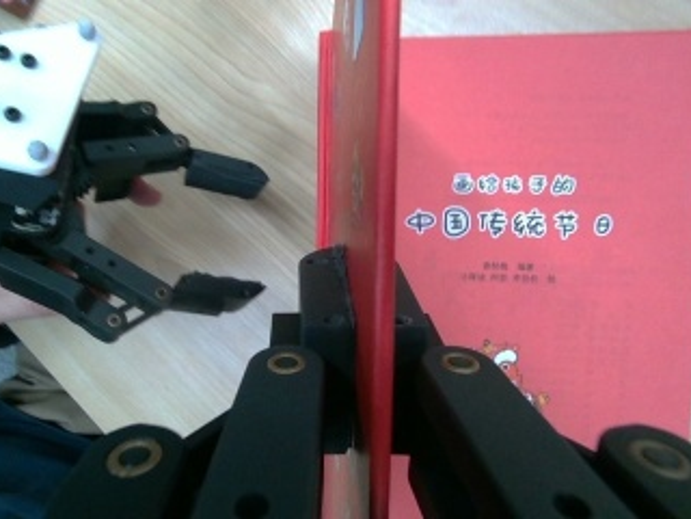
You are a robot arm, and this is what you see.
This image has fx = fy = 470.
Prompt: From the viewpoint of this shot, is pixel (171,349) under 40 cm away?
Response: Yep.

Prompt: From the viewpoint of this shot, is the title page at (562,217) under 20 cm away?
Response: Nope.

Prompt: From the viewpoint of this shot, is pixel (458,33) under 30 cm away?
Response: Yep.

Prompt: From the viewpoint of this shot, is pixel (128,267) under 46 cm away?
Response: Yep.

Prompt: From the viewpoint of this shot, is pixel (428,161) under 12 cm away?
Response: Nope.

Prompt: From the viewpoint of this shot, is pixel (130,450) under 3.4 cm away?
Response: Nope.

